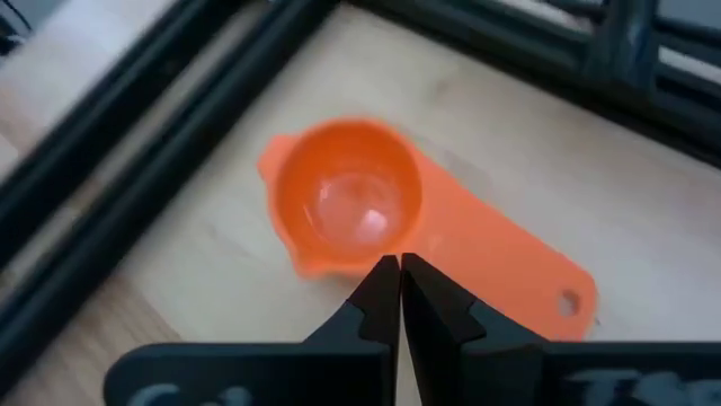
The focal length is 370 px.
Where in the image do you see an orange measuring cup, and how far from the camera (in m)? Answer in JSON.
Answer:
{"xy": [343, 209], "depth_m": 0.155}

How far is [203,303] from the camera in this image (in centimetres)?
16.7

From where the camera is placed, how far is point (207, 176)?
0.19 meters

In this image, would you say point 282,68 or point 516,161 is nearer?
point 516,161

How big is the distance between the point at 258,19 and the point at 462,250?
158 mm

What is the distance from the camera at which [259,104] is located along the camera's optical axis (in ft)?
0.65

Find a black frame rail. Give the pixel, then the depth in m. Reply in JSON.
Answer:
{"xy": [134, 169], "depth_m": 0.177}

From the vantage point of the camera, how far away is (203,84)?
0.19 metres

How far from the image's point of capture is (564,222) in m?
0.15

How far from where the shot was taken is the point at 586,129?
0.16 metres

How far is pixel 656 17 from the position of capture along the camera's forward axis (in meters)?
0.14

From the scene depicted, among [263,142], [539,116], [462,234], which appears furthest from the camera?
[263,142]

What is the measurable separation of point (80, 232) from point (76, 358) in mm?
59

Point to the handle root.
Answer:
(434, 244)

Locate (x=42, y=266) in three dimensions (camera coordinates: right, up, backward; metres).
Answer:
(-0.149, -0.028, -0.167)

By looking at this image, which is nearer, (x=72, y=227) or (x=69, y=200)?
(x=72, y=227)

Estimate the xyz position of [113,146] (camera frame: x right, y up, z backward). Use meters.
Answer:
(-0.139, 0.034, -0.200)

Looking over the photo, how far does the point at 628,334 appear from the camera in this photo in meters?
0.14

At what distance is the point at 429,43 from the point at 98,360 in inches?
8.80

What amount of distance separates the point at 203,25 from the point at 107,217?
118 millimetres
